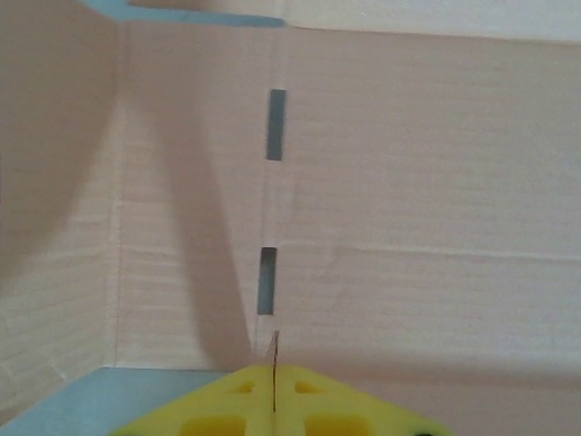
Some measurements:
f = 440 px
What's the distance to the spot at [571, 63] from the camera position, in inches? Leave out the unit. -> 5
Measure the spot at [296, 144] to the spot at [115, 212], straight line. (in inches) Leave out the unit. -> 2
How much distance separates the camera from the slotted panel seen at [424, 176], in inches? Leave out the unit. -> 5
Estimate the distance between the camera and the spot at [361, 221]. (in inches) Leave out the unit. -> 5
Looking at this photo, is the spot at [58, 271] farther from the camera than the spot at [296, 144]? -> no
Depth reading at the spot at [115, 212], in inches? Leave out the unit. -> 5
Is distance camera to the spot at [137, 166] smaller than 6 inches? -> yes
How far does the spot at [154, 391] lie from the point of view of this shot, in inches? Leave out the unit. -> 5
